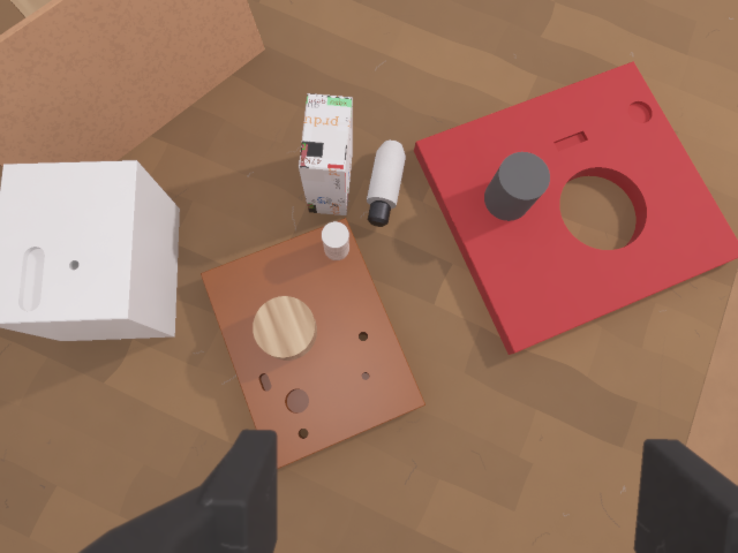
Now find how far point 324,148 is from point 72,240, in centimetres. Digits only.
13
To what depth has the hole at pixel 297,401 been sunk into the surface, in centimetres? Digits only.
1
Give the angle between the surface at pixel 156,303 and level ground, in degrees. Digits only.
90
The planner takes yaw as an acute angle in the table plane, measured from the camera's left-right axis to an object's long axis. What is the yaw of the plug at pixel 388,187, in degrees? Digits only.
79
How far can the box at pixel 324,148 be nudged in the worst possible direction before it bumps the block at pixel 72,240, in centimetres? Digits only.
8
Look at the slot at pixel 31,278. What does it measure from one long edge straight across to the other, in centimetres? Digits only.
1
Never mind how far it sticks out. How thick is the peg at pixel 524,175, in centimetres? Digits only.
3
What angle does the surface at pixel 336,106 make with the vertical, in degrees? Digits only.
90
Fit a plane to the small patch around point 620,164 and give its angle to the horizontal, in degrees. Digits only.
1
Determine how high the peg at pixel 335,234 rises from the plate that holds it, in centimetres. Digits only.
3
